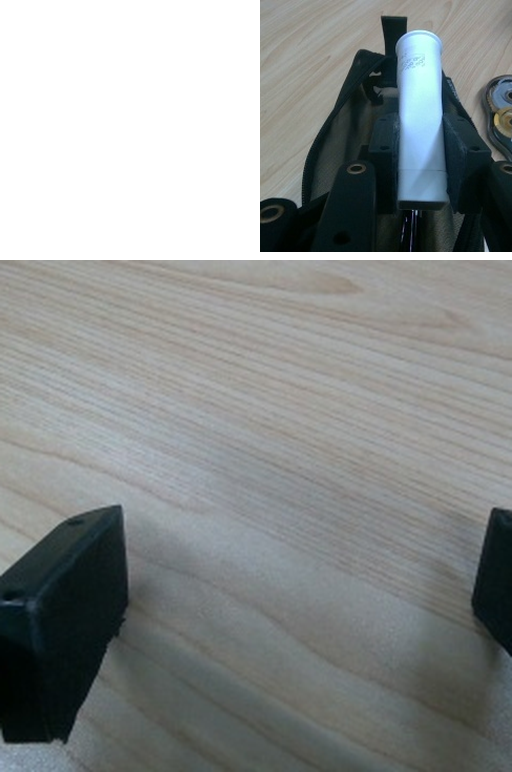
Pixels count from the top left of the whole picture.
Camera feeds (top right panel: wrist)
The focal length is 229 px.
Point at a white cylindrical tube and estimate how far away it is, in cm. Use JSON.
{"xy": [417, 110], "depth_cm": 10.8}
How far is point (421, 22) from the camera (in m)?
0.284
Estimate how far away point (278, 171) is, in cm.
19.6
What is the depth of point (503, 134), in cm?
18.8
